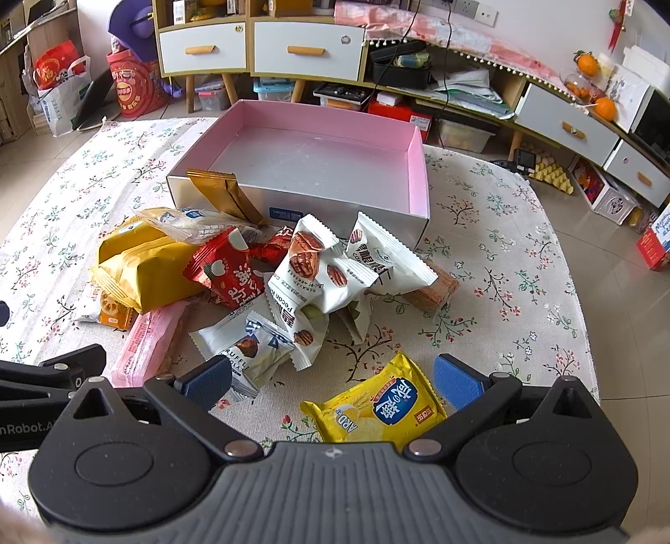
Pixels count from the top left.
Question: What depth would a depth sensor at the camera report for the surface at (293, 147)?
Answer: Estimated at 14.9 inches.

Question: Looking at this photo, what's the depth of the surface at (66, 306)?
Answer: Around 8.9 inches.

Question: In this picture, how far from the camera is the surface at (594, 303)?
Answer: It's about 28.7 inches away.

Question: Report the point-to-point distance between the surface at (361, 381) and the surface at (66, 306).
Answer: It's about 11.5 inches.

